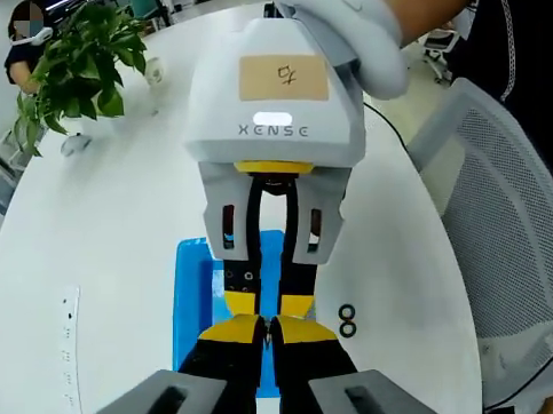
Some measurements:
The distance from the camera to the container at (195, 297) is 25.6cm.
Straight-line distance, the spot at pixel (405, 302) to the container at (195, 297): 24.7cm.
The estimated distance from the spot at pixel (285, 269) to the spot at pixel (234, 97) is 11.0cm.
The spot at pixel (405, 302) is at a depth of 23.8cm.
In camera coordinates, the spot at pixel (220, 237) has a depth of 14.2cm.
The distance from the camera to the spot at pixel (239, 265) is 14.6cm.
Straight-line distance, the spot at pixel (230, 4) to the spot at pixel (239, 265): 521.8cm.
